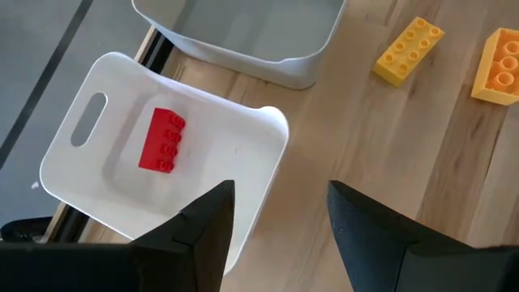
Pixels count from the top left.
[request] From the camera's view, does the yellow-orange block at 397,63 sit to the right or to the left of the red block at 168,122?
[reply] right
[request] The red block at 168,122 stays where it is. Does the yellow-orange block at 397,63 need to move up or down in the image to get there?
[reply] down
